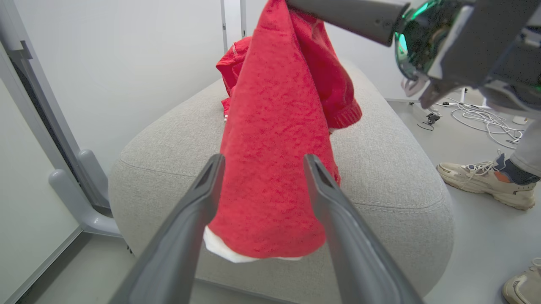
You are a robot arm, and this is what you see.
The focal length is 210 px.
1. Give an estimate of the distance between the garment located at column 270, row 169 and the grey frame leg located at column 80, row 198. Answer in inches. Just the number.
23.7
2. Is point column 202, row 31 more in the foreground than the grey frame leg located at column 80, row 198?
no
3. Guess how far the garment located at column 270, row 169 is from the lens. Answer in inches. Just the number.
5.9
4. Estimate depth: point column 263, row 131. Answer in inches. Just the number.
5.7
